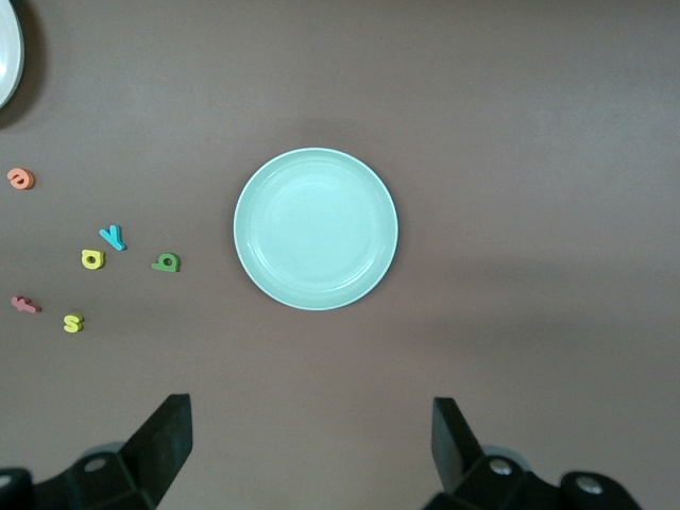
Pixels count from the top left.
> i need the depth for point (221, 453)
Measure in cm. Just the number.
59.3
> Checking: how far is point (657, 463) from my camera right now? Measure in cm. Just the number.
58.0
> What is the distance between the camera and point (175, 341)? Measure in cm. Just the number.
56.0
